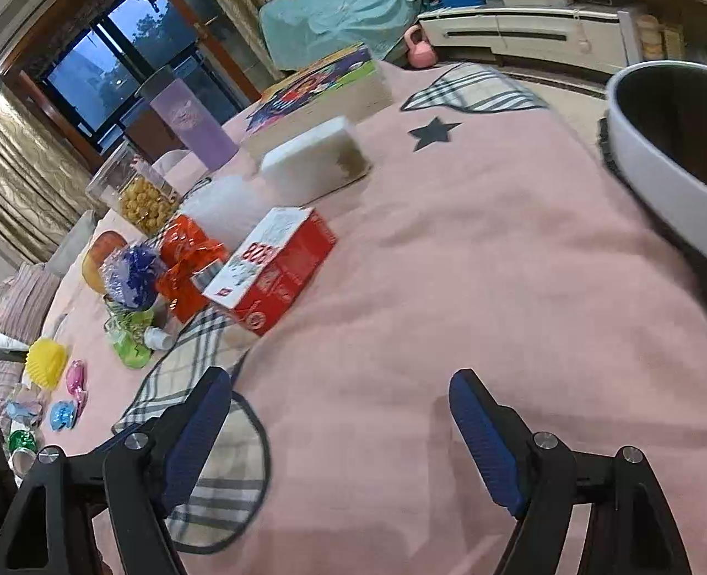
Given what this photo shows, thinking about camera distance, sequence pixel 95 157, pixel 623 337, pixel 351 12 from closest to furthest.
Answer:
pixel 623 337 → pixel 351 12 → pixel 95 157

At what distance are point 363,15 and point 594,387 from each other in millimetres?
1966

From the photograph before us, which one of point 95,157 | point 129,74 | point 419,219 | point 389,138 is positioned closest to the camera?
point 419,219

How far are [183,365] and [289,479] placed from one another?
142 mm

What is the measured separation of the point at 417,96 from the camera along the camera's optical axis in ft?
0.983

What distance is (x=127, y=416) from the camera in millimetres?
232

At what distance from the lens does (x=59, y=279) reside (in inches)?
67.84

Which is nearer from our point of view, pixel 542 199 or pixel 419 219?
pixel 542 199

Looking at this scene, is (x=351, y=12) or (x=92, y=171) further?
(x=92, y=171)

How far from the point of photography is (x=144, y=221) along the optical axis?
462mm

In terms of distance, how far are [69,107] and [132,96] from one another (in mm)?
807

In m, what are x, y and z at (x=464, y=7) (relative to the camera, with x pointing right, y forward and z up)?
(0.553, 1.147, 1.326)

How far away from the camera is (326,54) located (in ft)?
5.187

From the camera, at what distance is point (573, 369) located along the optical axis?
0.110m

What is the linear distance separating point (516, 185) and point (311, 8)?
7.105 ft

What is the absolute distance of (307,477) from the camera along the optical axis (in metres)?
0.139

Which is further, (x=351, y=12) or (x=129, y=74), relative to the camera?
(x=129, y=74)

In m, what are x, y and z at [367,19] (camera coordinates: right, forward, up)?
(0.093, 1.380, 1.413)

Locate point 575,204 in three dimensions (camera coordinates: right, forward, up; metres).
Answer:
(0.116, 0.145, 0.042)

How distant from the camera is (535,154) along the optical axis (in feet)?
0.593

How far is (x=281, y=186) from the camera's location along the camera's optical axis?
0.869 feet

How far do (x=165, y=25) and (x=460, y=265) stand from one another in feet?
13.650

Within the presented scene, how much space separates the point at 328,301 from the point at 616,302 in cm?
15.3
